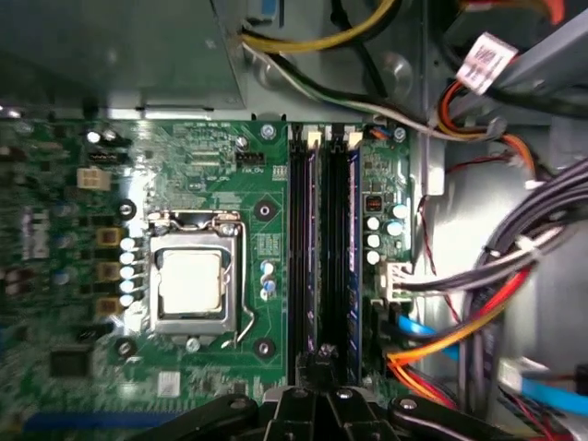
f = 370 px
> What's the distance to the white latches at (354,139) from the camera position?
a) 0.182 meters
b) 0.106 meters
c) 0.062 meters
a
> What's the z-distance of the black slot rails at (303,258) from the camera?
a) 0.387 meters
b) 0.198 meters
b
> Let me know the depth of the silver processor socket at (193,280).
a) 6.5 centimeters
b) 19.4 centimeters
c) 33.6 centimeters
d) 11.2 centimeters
b
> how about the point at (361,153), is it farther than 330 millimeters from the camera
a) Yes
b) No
b
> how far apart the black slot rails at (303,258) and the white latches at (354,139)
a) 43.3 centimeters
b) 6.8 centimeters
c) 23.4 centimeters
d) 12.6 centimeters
b
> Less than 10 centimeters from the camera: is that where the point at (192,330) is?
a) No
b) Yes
a
